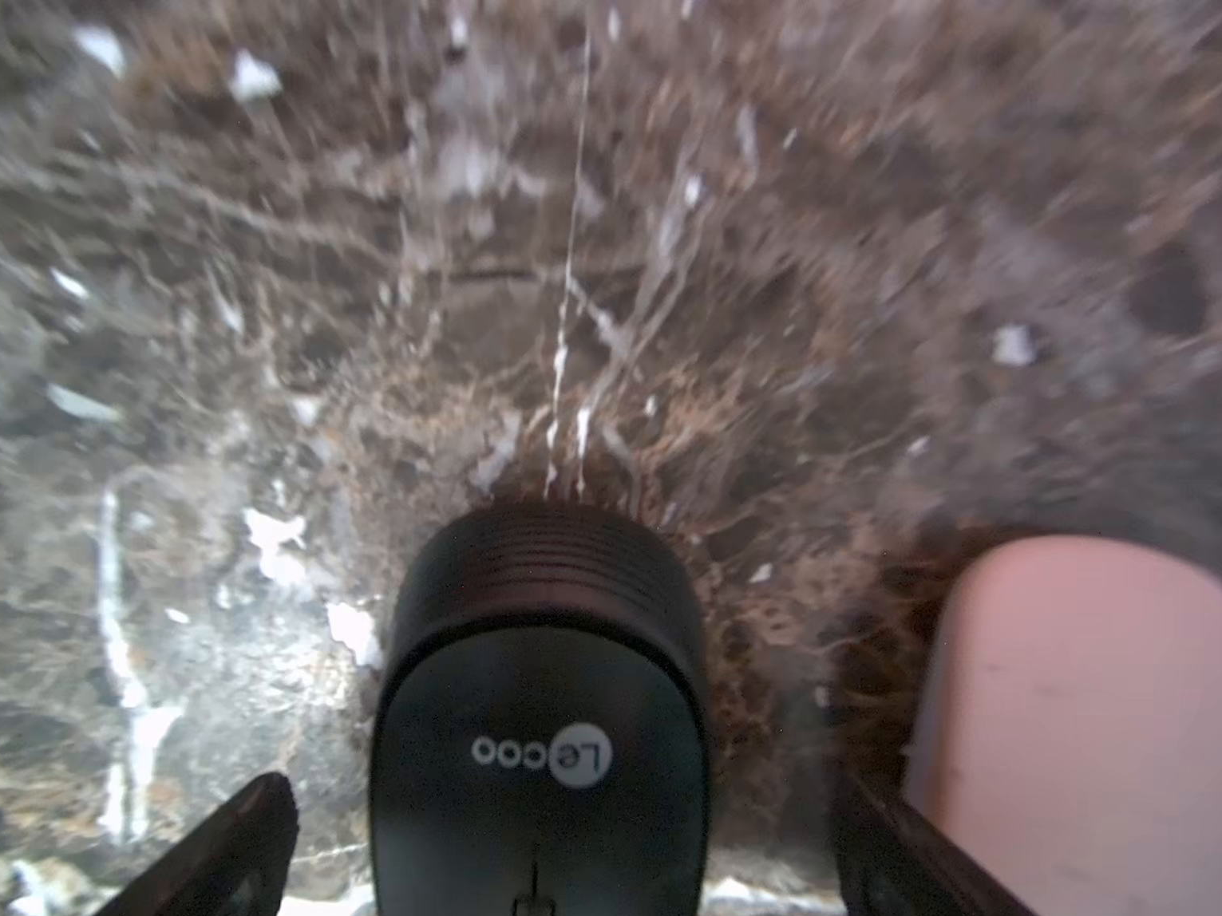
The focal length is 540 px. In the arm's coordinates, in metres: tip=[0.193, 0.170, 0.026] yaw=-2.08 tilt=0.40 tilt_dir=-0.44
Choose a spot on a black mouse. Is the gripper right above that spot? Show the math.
Black mouse: at (538, 730)
Where the gripper would land: (561, 798)
Offset right in the image ≈ -0.003 m
Offset up in the image ≈ 0.020 m
Image right, in the arm's axes = (cos(yaw), sin(yaw)) = (cos(-2.08), sin(-2.08)) = (-0.487, -0.873)
Image up, in the arm's axes = (-sin(yaw), cos(yaw)) = (0.873, -0.487)
Move = offset right · image right + offset up · image up = -0.003 · (-0.487, -0.873) + 0.020 · (0.873, -0.487) = (0.019, -0.007) m
Target = tip + move = (0.193, 0.170) + (0.019, -0.007) = (0.212, 0.163) m
Distance to move = √(0.019² + (-0.007)²) = 0.02025 m
Lined up (within 0.02 m)? 0.02025 ≥ 0.02, so no
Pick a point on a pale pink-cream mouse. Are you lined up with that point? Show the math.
Pale pink-cream mouse: at (1093, 730)
Where the gripper would land: (561, 798)
Offset right in the image ≈ 0.091 m
Offset up in the image ≈ 0.014 m
Image right, in the arm's axes = (cos(yaw), sin(yaw)) = (cos(-2.08), sin(-2.08)) = (-0.487, -0.873)
Image up, in the arm's axes = (-sin(yaw), cos(yaw)) = (0.873, -0.487)
Move = offset right · image right + offset up · image up = 0.091 · (-0.487, -0.873) + 0.014 · (0.873, -0.487) = (-0.032, -0.086) m
Target = tip + move = (0.193, 0.170) + (-0.032, -0.086) = (0.161, 0.084) m
Distance to move = √((-0.032)² + (-0.086)²) = 0.092 m
Lined up (within 0.02 m)? 0.092 ≥ 0.02, so no
